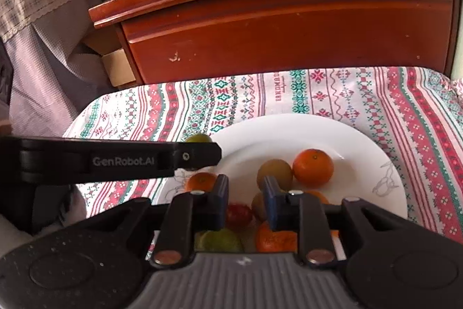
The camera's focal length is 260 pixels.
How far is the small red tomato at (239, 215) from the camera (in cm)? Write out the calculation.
Physical span: about 1.9 cm
Edge pixels: (238, 229), (241, 203)
Span in pixels = sqrt((241 - 238)^2 + (229 - 203)^2) = 26 px
Distance = focal length * physical span / span in pixels = 260 * 1.9 / 26 = 19.0 cm
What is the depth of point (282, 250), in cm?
15.1
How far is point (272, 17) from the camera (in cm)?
27.3
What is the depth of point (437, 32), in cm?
25.4
